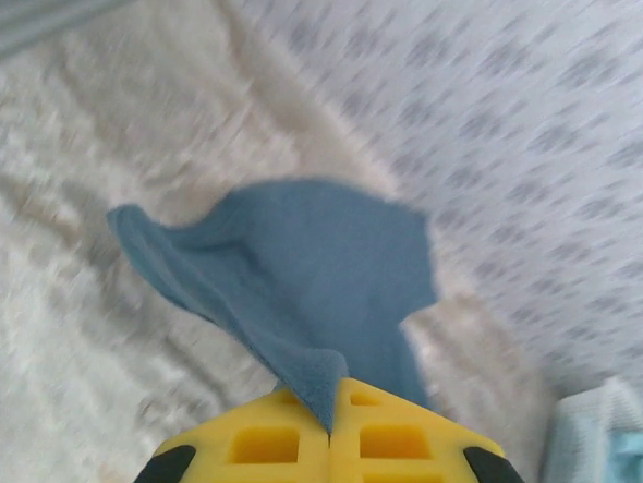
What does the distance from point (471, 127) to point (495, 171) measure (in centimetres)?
7.3

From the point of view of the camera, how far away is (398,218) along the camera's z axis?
2.148 ft

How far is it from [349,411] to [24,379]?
0.361 m

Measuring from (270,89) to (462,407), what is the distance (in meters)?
0.530

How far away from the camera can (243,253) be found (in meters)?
0.481

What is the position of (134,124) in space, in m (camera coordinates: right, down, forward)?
(-0.193, -0.120, 0.440)

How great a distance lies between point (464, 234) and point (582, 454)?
0.397 meters

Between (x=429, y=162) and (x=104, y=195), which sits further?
(x=429, y=162)

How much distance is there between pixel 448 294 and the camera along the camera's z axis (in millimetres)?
678

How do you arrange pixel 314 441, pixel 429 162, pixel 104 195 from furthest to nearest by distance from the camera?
1. pixel 429 162
2. pixel 104 195
3. pixel 314 441

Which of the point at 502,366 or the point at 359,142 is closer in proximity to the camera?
the point at 359,142

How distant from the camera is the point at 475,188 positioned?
2.003ft

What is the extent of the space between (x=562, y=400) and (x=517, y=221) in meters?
0.388

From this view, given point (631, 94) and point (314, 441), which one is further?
point (631, 94)

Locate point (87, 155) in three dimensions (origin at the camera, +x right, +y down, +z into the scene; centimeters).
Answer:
(-22.2, -8.2, 40.4)

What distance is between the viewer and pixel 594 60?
43.7 cm

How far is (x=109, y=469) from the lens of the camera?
1.150ft

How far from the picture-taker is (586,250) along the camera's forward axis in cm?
59.2

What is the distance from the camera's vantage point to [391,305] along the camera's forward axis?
596mm

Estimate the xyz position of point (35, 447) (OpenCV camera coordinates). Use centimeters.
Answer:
(-22.0, 15.9, 32.6)

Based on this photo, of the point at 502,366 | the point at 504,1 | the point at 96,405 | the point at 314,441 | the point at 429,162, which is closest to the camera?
the point at 314,441

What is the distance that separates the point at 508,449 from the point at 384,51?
0.624 metres

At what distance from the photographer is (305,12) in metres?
0.552
